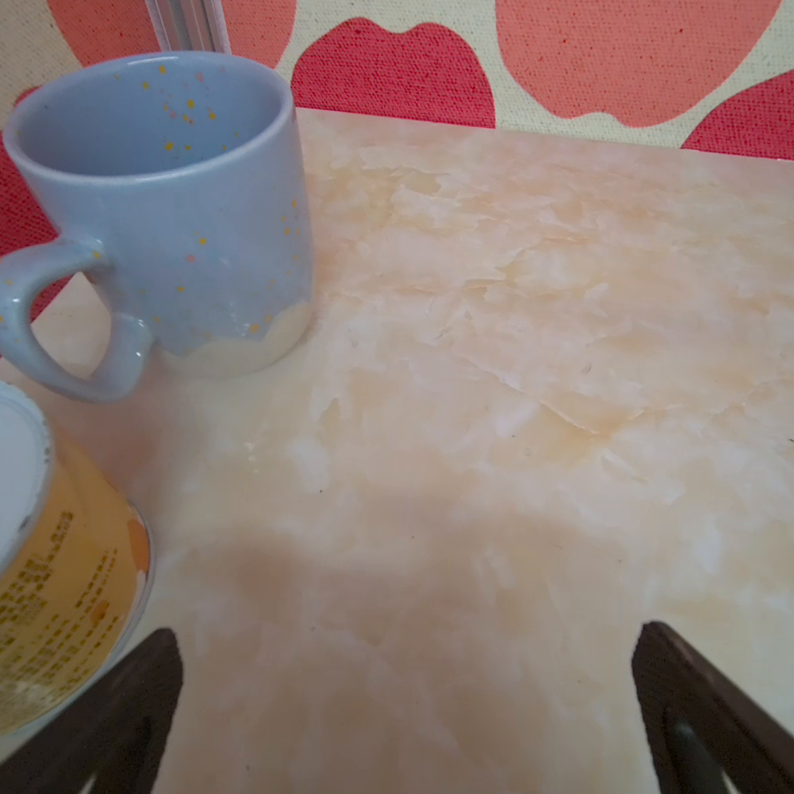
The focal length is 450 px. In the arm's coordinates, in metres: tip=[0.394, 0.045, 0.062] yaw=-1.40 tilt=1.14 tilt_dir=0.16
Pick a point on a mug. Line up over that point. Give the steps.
Mug: pixel (157, 146)
Where the gripper would land: (396, 686)
Error right in the picture ≈ -0.103 m
Error up in the picture ≈ 0.174 m
Picture right, in the arm's axes = (cos(yaw), sin(yaw)) = (cos(-1.40), sin(-1.40)) = (0.170, -0.985)
Picture up, in the arm's axes = (-sin(yaw), cos(yaw)) = (0.985, 0.170)
Move = error right × picture right + error up × picture up = -0.103 × (0.170, -0.985) + 0.174 × (0.985, 0.170) = (0.154, 0.131) m
New position = tip + move = (0.394, 0.045) + (0.154, 0.131) = (0.548, 0.176) m
Distance to move = √(0.154² + 0.131²) = 0.202 m
Lined up already (within 0.02 m)? 0.202 ≥ 0.02, so no
